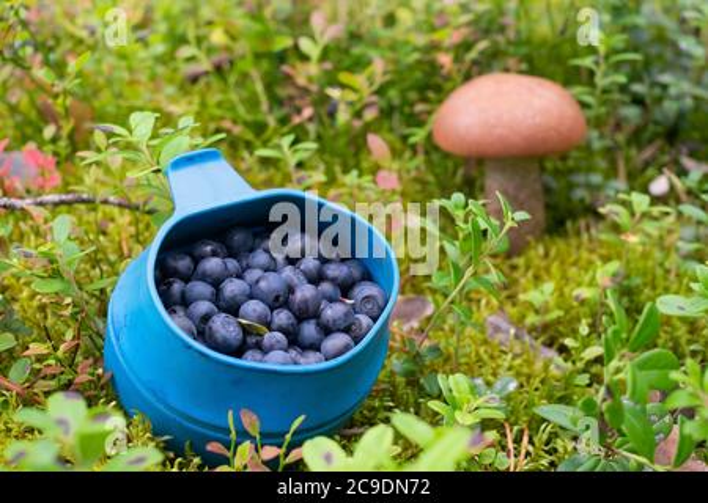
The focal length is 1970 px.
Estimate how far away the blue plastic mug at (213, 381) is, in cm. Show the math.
Edges: (295, 189), (179, 452)
Real size ≈ 7.8 cm
Apparent size = √((295 − 179)² + (452 − 189)²) = 287 px
Distance from the camera = focal length × real size / apparent size = 1970 × 7.8 / 287 = 53.5 cm
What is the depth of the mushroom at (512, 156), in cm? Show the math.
Edges: (449, 95), (542, 231)
Real size ≈ 5.6 cm
Apparent size = √((542 − 449)² + (231 − 95)²) = 165 px
Distance from the camera = focal length × real size / apparent size = 1970 × 5.6 / 165 = 66.9 cm
